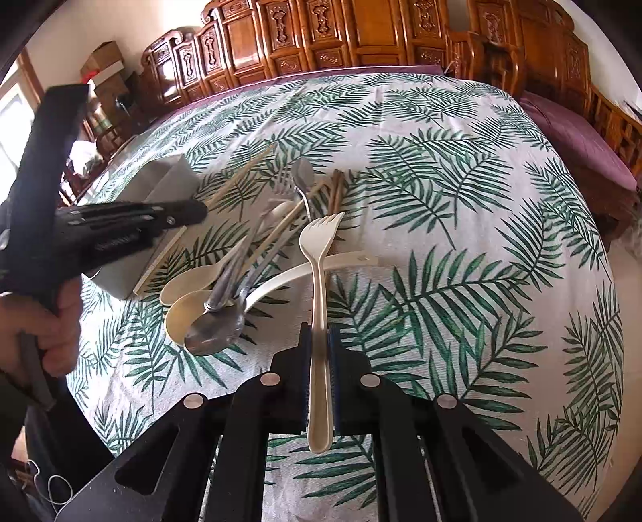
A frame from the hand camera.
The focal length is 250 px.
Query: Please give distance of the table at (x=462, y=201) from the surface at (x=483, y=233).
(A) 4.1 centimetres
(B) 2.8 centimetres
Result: (A)
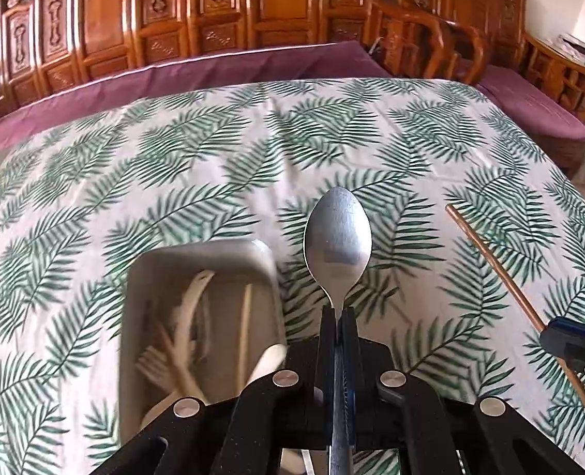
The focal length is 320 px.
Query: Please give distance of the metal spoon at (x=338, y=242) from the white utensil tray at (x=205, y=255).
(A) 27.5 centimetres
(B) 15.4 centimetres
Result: (B)
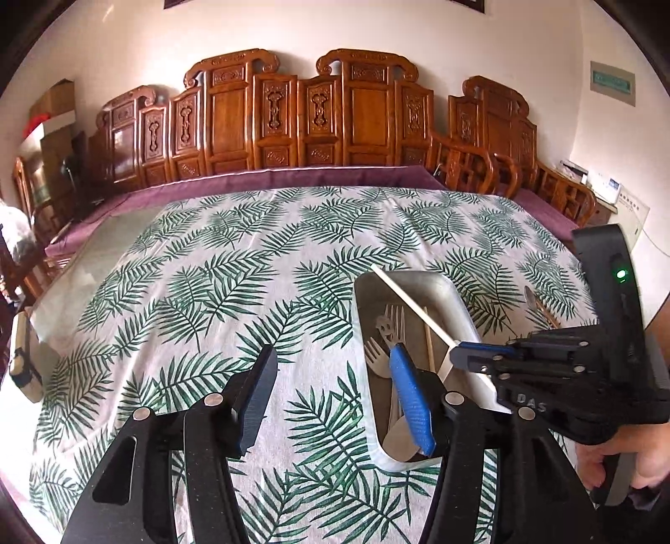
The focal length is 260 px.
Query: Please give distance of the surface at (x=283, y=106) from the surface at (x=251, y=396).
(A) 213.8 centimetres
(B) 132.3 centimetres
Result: (B)
